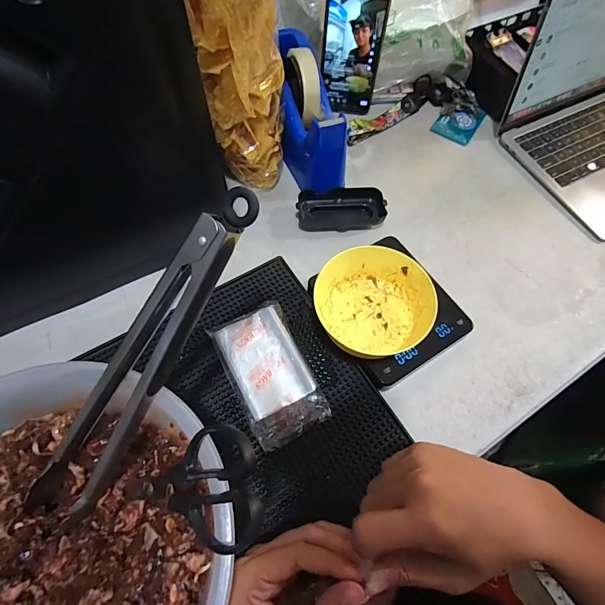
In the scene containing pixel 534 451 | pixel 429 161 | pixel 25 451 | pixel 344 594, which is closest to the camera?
pixel 344 594

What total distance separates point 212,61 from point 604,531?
0.51 metres

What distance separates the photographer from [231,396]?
1.201 feet

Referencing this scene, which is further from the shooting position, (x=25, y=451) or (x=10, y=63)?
(x=25, y=451)

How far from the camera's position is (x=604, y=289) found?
0.43 m

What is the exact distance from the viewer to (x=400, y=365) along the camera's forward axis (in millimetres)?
368

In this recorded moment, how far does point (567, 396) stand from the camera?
874 millimetres

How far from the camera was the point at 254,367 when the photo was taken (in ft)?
1.21

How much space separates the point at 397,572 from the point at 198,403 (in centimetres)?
22.7

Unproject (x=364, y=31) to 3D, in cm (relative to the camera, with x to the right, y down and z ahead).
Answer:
(8.0, -35.1, 47.0)

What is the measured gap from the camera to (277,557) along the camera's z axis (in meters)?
0.24

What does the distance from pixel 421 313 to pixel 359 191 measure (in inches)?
7.75

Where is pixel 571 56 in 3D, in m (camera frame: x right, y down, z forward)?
(0.376, -0.343, 0.499)

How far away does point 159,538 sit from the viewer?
0.27 metres

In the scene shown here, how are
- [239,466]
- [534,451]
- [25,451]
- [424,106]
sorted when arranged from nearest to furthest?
[25,451]
[239,466]
[424,106]
[534,451]

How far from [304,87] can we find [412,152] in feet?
0.61

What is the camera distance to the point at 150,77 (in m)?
0.26

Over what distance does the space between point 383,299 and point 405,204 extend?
0.16m

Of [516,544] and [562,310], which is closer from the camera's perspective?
[516,544]

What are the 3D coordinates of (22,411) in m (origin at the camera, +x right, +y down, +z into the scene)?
(-0.220, 0.086, 0.290)

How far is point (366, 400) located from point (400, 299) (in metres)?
0.12

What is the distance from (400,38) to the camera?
1.616 ft
